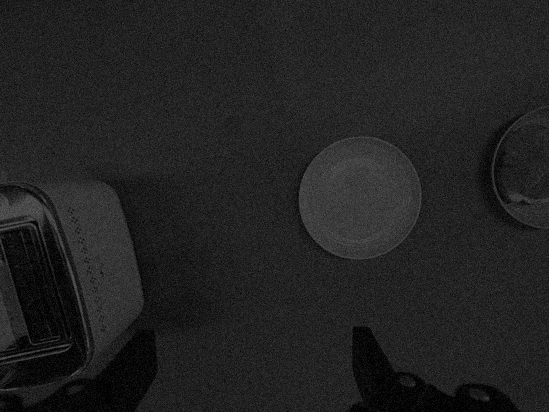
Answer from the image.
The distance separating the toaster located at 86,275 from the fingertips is 13.2 in.
